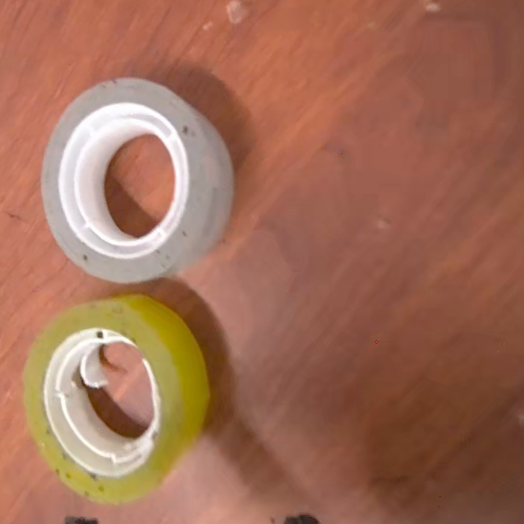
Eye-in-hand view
width across the tape roll at (127, 108): 5 cm
